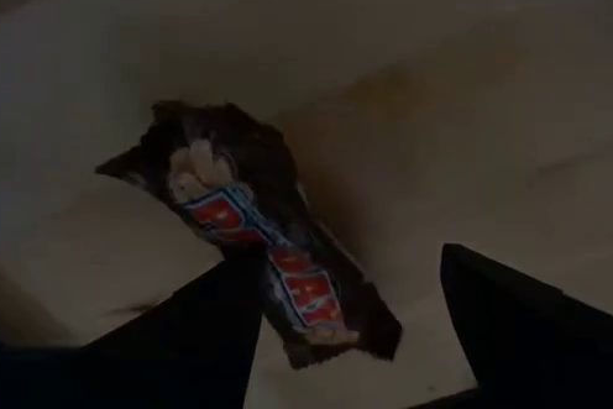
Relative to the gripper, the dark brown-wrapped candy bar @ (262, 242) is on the left.
